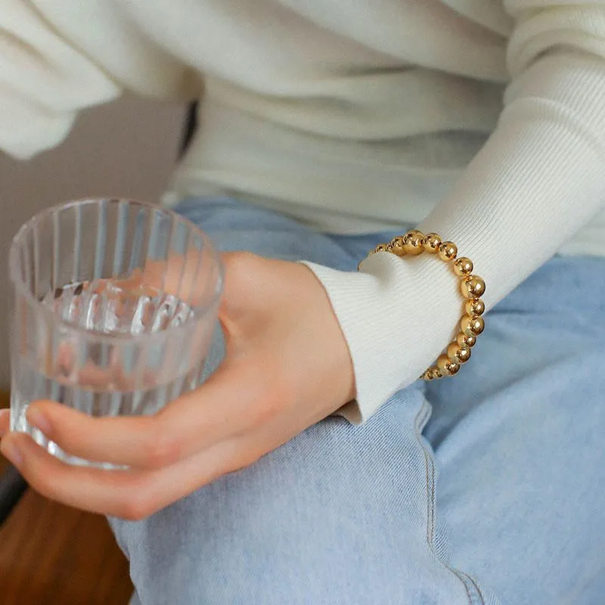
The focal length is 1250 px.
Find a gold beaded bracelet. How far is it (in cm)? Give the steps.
Position in the image: (466, 288)
Edge pixels: (418, 231), (468, 359)
Apparent size = sqrt((468 - 418)^2 + (359 - 231)^2) = 137 px
True size: about 6.3 cm
Distance = focal length * true size / apparent size = 1250 * 6.3 / 137 = 57.5 cm
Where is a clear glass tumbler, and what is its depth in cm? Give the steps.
Position in the image: (109, 310)
Edge pixels: (36, 439), (165, 210)
Apparent size = sqrt((165 - 36)^2 + (439 - 210)^2) = 263 px
True size: about 10.3 cm
Distance = focal length * true size / apparent size = 1250 * 10.3 / 263 = 49.0 cm
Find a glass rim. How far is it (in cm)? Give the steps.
Position in the image: (97, 334)
Edge pixels: (8, 257), (221, 287)
Apparent size = sqrt((221 - 8)^2 + (287 - 257)^2) = 215 px
True size: about 7.8 cm
Distance = focal length * true size / apparent size = 1250 * 7.8 / 215 = 45.3 cm
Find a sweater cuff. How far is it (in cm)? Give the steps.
Position in the image: (390, 322)
Edge pixels: (364, 420), (408, 259)
Apparent size = sqrt((408 - 364)^2 + (420 - 259)^2) = 167 px
True size: about 7.3 cm
Distance = focal length * true size / apparent size = 1250 * 7.3 / 167 = 54.6 cm
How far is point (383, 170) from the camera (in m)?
0.66
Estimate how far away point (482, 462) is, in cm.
57.9
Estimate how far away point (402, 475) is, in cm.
55.2
